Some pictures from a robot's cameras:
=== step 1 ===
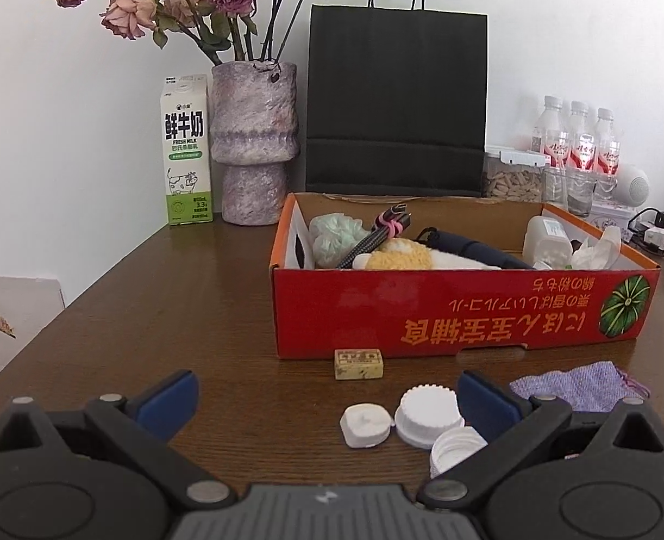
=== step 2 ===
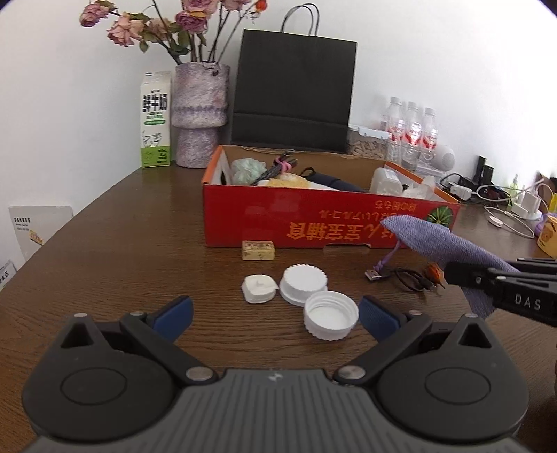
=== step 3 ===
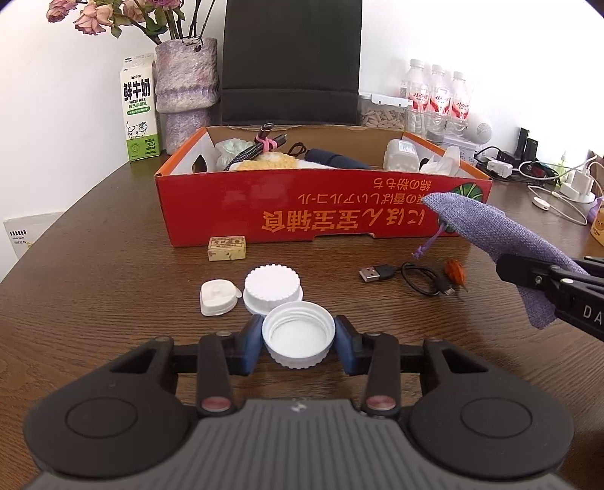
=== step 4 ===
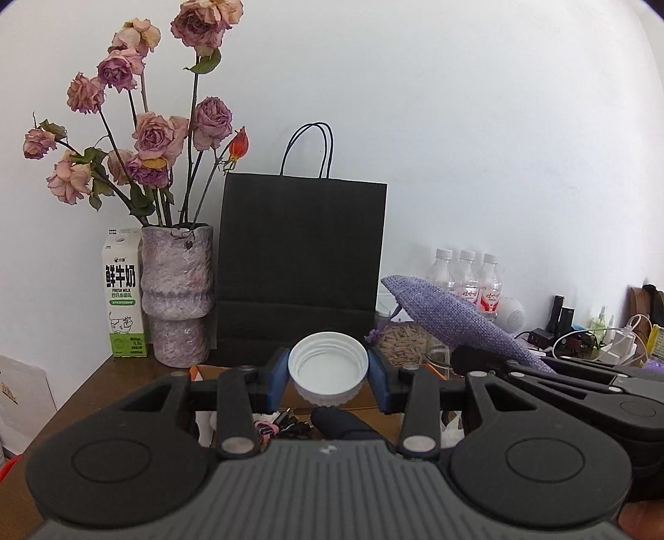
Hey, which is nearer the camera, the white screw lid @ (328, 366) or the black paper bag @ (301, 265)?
the white screw lid
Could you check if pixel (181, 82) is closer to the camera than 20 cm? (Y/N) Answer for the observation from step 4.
N
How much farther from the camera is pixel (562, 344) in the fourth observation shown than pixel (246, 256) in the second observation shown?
37.4 cm
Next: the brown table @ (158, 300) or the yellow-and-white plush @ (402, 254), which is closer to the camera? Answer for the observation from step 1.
the yellow-and-white plush
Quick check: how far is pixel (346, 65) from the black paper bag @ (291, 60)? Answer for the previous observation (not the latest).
about 10.1 cm
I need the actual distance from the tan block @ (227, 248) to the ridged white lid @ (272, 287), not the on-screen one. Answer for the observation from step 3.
about 6.5 cm
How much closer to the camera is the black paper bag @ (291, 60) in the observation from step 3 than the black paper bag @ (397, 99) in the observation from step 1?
9.7 cm
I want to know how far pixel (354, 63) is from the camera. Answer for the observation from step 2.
about 45.6 cm
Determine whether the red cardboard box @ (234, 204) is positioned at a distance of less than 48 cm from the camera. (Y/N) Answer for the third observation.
Y
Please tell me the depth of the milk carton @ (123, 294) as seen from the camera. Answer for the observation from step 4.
about 45.2 cm
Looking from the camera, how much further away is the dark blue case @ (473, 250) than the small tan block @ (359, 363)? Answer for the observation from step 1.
about 10.6 cm
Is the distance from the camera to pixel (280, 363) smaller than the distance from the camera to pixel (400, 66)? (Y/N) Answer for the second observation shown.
Y
